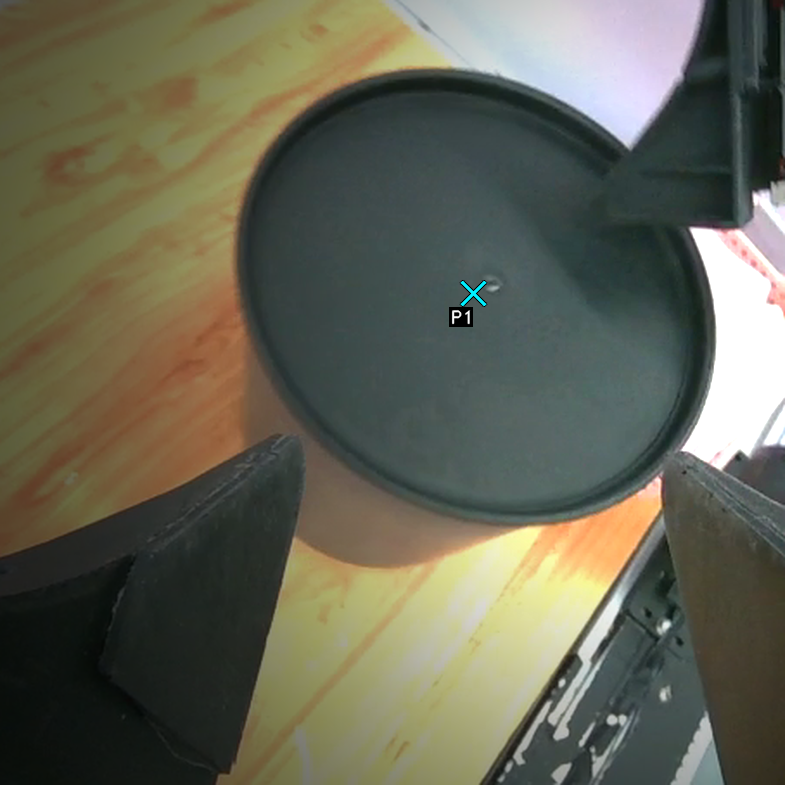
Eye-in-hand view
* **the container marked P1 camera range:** 32.3 centimeters
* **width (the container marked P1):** 22.9 centimeters
